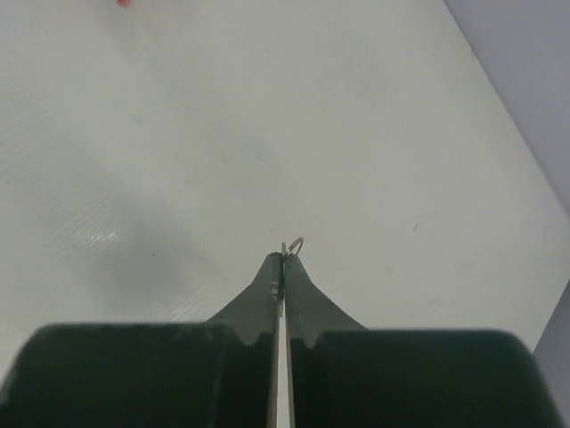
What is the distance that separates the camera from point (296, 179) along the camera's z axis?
37.9cm

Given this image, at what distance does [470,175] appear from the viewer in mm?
505

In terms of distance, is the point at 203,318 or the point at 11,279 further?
the point at 203,318

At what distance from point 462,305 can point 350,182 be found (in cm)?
23.9

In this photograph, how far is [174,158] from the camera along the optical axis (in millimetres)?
325

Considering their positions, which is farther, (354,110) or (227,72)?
(354,110)

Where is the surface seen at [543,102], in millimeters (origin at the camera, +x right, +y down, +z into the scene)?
(385, -174, 514)

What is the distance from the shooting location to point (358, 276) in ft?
1.325

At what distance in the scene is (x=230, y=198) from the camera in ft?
1.132

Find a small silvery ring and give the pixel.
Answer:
[294,245]

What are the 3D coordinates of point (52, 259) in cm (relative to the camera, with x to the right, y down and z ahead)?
(-18.8, 3.3, 27.7)

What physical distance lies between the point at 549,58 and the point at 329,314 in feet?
1.908

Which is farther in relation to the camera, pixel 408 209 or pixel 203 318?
pixel 408 209

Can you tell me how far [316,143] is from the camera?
1.294ft

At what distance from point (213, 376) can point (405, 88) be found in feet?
1.633

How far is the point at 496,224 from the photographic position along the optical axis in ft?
1.701

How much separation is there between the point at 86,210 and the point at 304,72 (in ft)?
0.881

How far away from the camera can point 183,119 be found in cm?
33.1
